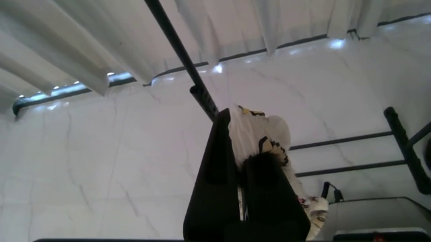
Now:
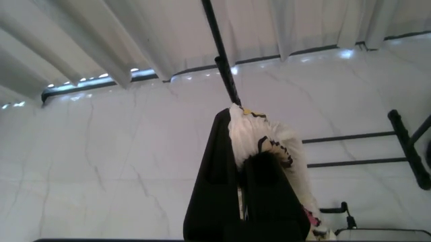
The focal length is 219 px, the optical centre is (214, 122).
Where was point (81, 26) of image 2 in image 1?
[40, 33]
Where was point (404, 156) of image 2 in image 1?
[402, 158]
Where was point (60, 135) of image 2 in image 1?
[38, 151]
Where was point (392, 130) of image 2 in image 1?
[389, 129]
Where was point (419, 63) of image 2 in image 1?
[415, 51]
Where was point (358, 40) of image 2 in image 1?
[349, 28]
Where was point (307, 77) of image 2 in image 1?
[297, 73]
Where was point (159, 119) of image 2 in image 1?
[143, 128]
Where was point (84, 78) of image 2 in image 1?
[57, 86]
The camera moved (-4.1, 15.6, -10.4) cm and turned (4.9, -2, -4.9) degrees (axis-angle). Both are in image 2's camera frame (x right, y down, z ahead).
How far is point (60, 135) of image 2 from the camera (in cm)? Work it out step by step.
Same point in image 1: (38, 151)
Lens distortion: small
Without the rotation = (38, 151) rotated by (-4.9, 2, 4.9) degrees = (46, 155)
Shift in y = 155 - 135 = 20 px
Pixels from centre = 155 - 122 = 33 px
Depth = (focal length * move down - pixels from centre * move ahead) / shift = (219 * 15.6 - 33 * (-10.4)) / 20 = (3416.4 - (-343.2)) / 20 = 3759.6 / 20 = 188.0 cm
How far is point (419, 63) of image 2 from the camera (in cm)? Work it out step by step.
Same point in image 1: (415, 51)
Lens distortion: small
Without the rotation = (415, 51) rotated by (-4.9, 2, 4.9) degrees = (430, 87)
Shift in y = 87 - 63 = 24 px
Pixels from centre = 87 - 122 = -35 px
Depth = (focal length * move down - pixels from centre * move ahead) / shift = (219 * 15.6 - (-35) * (-10.4)) / 24 = (3416.4 - 364) / 24 = 3052.4 / 24 = 127.2 cm
